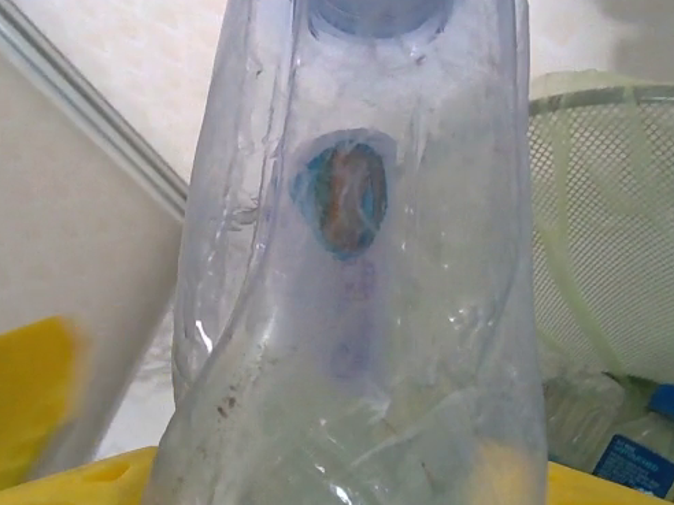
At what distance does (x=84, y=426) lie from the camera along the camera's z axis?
0.714m

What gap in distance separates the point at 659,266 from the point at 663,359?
0.109 m

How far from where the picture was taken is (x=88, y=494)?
0.230ft

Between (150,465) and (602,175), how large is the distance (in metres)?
0.259

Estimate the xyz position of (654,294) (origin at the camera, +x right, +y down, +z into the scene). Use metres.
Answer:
(0.189, 0.025, 0.326)

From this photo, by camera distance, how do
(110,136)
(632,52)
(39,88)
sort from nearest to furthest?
(632,52) < (39,88) < (110,136)

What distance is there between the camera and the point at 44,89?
660 mm

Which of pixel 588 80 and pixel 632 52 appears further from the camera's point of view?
pixel 632 52

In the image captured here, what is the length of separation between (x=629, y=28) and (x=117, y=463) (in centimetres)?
45.5

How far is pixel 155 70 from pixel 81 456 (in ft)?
1.605

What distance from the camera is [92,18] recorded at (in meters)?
0.578

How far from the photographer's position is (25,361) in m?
0.175

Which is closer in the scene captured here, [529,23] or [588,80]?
[588,80]

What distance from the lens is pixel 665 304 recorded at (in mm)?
328

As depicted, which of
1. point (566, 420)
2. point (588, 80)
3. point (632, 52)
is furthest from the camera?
point (632, 52)

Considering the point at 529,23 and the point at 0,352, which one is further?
the point at 529,23

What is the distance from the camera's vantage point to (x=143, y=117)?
70.8 cm

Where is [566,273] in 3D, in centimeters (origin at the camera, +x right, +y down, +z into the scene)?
(14.1, 1.3, 33.6)

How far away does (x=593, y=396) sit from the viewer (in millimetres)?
394

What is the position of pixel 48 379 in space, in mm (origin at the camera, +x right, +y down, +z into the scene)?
(-96, 42, 174)

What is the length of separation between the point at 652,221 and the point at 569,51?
0.707 feet

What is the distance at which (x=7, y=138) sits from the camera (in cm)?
63.0

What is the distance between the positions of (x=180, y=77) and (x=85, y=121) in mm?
179
